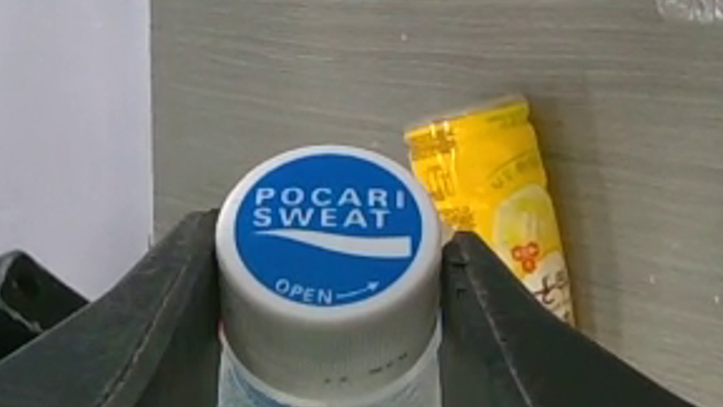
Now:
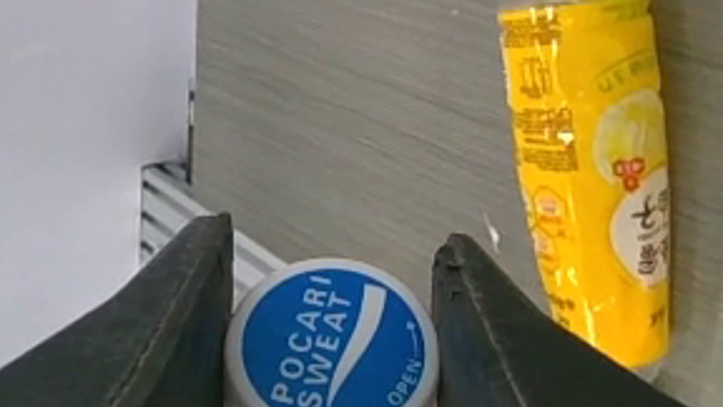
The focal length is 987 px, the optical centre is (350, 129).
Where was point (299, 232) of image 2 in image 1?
hidden
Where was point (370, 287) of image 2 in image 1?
moved
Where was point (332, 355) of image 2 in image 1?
moved
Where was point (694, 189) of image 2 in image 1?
[587, 270]
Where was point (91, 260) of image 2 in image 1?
out of view
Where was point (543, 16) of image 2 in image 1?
[441, 129]
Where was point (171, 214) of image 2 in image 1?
hidden
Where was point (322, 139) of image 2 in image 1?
hidden
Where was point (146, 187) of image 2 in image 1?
hidden
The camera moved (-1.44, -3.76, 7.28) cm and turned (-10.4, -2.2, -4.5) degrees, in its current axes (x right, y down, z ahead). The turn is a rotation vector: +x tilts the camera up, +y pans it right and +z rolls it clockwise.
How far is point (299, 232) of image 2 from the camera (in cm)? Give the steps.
In image 1: hidden, so can't triangulate
Depth ≈ 70.1 cm
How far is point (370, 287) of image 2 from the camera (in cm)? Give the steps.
In image 1: it moved, so can't triangulate
Depth ≈ 13.9 cm
